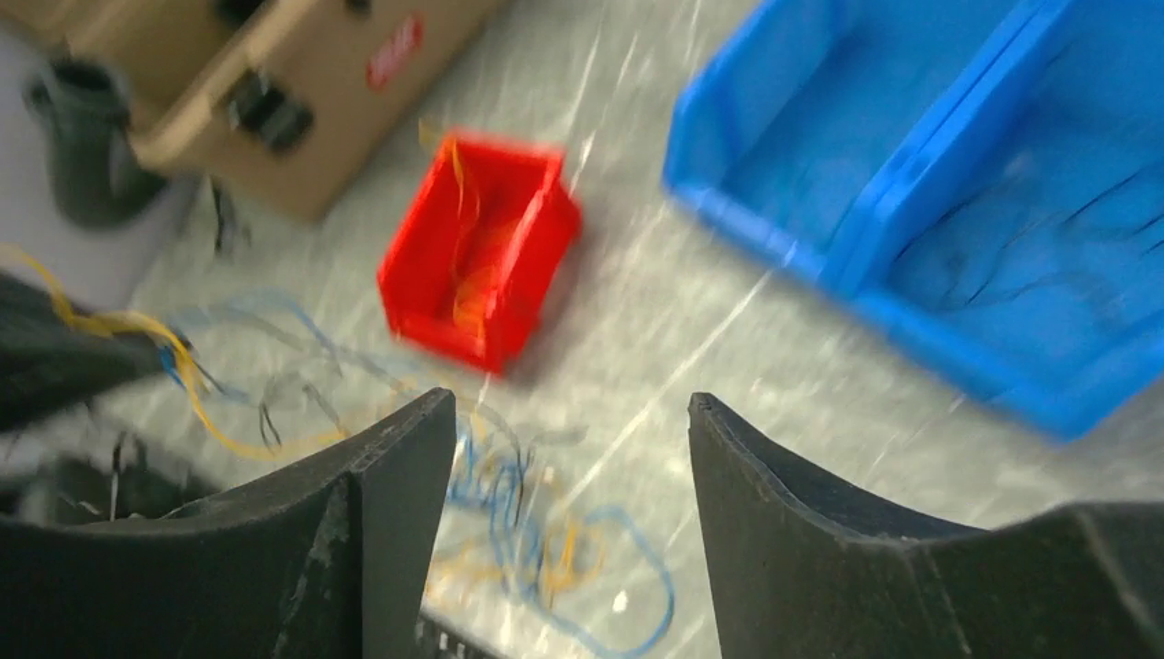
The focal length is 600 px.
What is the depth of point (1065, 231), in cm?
39.8
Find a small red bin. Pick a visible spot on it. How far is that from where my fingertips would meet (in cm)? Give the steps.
Where the fingertips would meet: pixel (569, 401), depth ≈ 14.9 cm
Small red bin: pixel (490, 227), depth ≈ 56.2 cm
Ahead = object depth − fingertip depth = 56.2 − 14.9 = 41.3 cm
Right of the fingertips ≈ -9.0 cm
Down from the fingertips ≈ -11.2 cm
Total distance = √(ahead² + right² + down²) = √(41.3² + (-9.0)² + (-11.2)²) = 43.7 cm
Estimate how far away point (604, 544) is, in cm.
43.6
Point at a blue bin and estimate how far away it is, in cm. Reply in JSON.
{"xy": [827, 92], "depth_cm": 49.1}
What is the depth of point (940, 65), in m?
0.459
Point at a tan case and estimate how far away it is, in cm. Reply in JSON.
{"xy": [349, 62], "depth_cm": 55.8}
